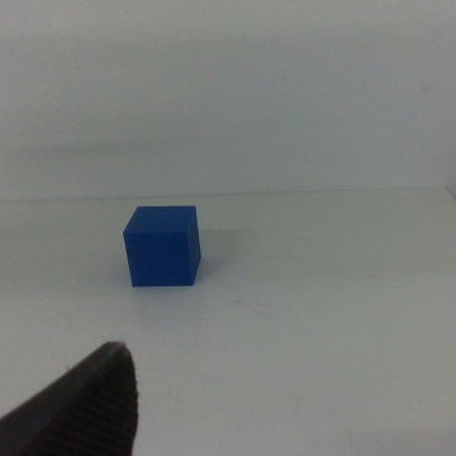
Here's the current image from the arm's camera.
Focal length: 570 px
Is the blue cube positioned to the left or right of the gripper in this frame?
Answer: Left
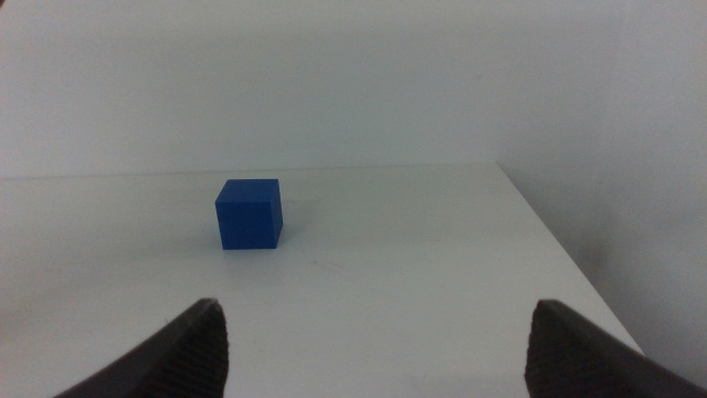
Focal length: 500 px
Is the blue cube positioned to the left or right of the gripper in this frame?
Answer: Left
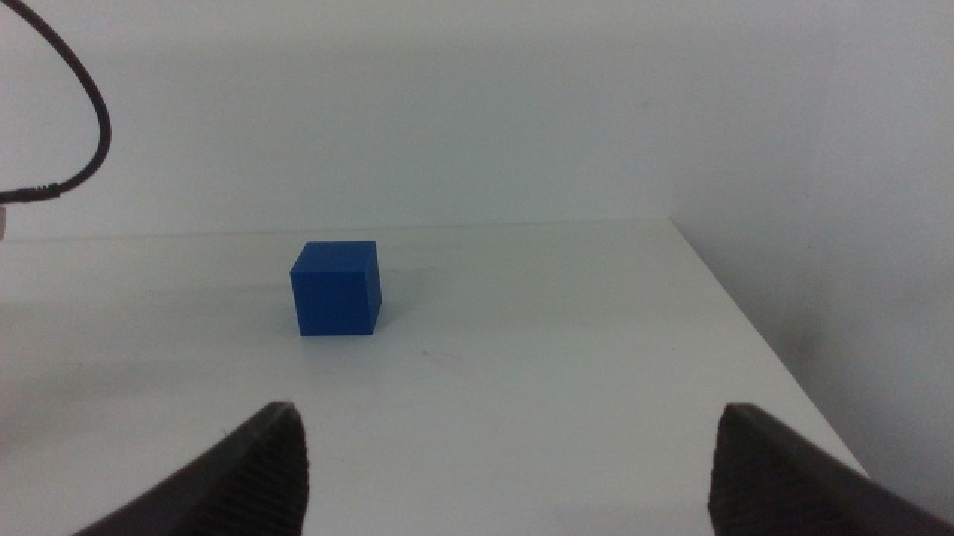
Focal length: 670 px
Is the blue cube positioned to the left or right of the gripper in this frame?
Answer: Left
